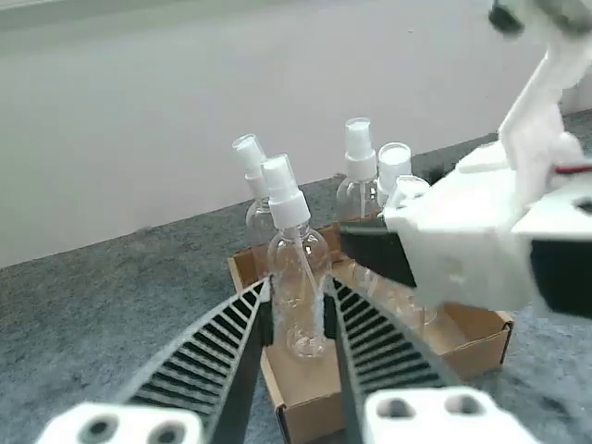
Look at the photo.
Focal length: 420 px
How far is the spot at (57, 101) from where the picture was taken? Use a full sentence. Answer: From the viewpoint of this photo, the spot at (57, 101) is 15.3 inches away.
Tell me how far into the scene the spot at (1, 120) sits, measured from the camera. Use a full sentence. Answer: The spot at (1, 120) sits 15.0 inches from the camera.
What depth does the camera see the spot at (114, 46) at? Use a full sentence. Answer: The image puts the spot at (114, 46) at a depth of 14.9 inches.
